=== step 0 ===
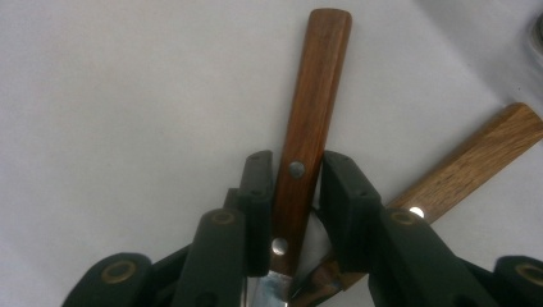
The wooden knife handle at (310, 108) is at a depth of 8.6 cm.
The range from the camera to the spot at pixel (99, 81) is 11.2 cm.
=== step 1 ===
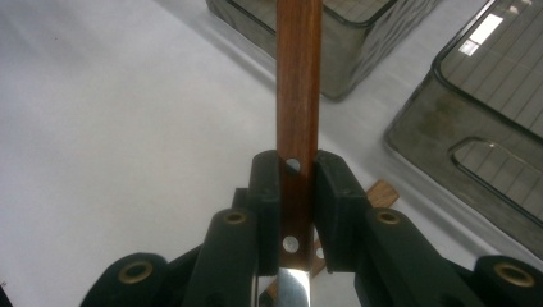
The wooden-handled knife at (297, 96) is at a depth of 8.1 cm.
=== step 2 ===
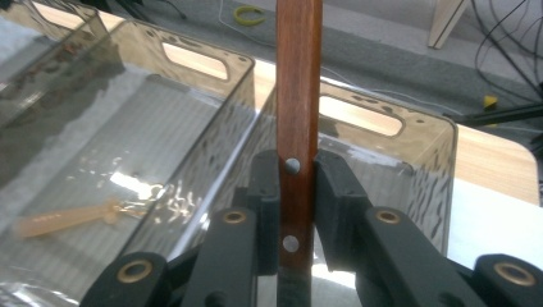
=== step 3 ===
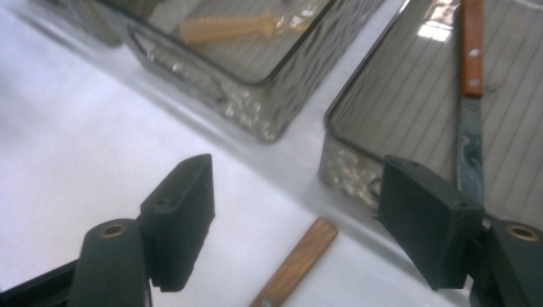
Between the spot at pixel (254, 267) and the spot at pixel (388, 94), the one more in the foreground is the spot at pixel (254, 267).
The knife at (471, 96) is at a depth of 20.2 cm.
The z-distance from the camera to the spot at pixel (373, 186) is 14.9 cm.
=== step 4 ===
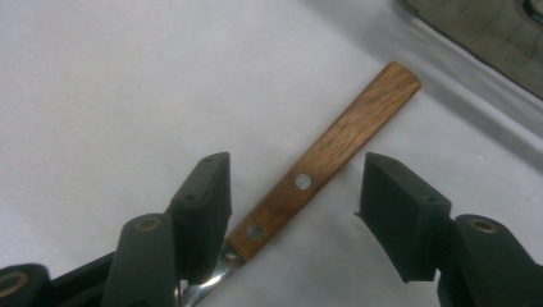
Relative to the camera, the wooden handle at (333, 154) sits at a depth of 10.8 cm.
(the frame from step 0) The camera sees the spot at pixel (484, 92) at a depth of 11.4 cm.
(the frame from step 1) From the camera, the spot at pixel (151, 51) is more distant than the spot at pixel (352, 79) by 4.6 cm.
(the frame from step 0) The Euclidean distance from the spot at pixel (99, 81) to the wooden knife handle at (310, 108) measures 8.7 cm.
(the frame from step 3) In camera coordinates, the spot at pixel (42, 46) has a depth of 27.2 cm.
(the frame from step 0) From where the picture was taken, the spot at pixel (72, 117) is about 11.2 cm away.
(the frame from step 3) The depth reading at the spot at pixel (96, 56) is 26.1 cm.
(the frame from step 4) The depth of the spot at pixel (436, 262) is 6.9 cm.
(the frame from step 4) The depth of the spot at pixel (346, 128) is 10.9 cm.
